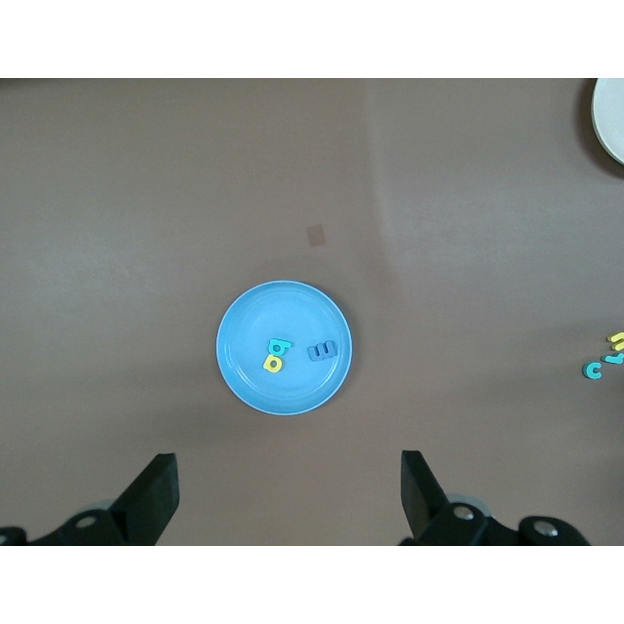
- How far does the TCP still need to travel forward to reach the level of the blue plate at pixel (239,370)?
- That'd be 400 mm.
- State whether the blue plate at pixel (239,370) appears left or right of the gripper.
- Easy: left.
